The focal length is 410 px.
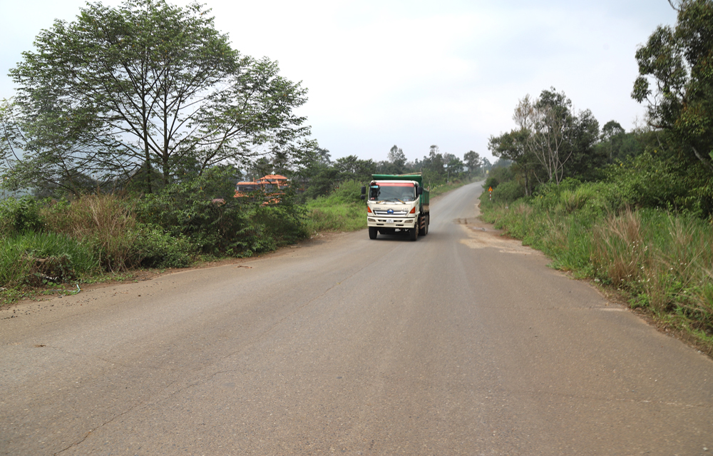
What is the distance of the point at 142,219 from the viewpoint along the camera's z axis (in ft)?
38.3

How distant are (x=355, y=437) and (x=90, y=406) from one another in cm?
206

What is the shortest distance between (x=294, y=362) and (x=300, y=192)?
45.4 ft

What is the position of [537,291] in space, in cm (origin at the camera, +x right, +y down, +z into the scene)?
(333, 116, 759)

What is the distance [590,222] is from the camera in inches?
487

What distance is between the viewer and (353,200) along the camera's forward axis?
39562 mm

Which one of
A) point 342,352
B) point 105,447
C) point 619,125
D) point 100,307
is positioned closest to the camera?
point 105,447

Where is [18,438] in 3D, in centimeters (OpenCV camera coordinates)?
(-224, 139, 274)

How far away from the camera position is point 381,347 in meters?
4.53

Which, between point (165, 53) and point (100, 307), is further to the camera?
point (165, 53)

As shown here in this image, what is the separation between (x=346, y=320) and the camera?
218 inches

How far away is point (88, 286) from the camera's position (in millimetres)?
7699

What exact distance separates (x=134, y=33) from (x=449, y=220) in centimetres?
2809

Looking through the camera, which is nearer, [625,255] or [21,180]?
[625,255]

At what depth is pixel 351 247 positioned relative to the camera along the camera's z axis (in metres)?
15.7

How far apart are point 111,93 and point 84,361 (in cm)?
1339

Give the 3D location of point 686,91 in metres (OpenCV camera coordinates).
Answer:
(9.21, -3.80, 11.55)

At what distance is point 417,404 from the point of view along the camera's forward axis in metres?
3.25

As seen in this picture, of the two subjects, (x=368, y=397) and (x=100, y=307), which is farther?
(x=100, y=307)

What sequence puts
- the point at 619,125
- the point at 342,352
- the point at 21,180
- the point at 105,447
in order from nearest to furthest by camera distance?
the point at 105,447 < the point at 342,352 < the point at 21,180 < the point at 619,125

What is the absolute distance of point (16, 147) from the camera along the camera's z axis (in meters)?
14.0

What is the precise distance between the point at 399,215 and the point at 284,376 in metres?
14.6

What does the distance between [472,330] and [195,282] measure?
5.53m
